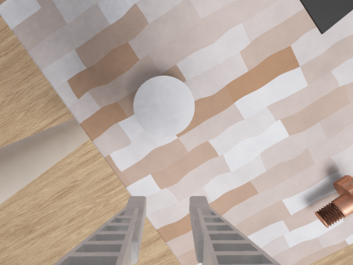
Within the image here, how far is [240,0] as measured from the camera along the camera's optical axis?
7.16 inches

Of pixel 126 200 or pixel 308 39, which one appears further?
pixel 126 200

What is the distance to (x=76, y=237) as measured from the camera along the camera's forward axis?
119.5 centimetres

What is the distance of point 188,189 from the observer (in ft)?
0.72

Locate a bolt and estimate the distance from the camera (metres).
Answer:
(339, 204), 0.199 metres

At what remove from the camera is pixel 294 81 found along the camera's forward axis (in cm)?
19.7

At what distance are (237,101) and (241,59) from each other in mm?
35

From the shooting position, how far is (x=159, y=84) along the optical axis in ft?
0.57

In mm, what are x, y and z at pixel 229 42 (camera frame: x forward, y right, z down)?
(189, 43, -73)

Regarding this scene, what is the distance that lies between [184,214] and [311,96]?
0.516 feet

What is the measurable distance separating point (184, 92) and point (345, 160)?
0.542 ft

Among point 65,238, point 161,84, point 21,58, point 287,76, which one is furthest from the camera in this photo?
point 65,238

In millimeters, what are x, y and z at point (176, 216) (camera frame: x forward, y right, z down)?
(225, 0, 81)

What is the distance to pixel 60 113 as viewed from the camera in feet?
3.44

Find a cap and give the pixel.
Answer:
(164,106)

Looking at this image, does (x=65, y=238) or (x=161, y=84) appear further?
(x=65, y=238)

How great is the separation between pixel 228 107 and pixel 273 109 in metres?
0.04

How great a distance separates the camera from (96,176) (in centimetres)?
111.9

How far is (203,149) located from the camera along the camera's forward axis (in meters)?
0.21
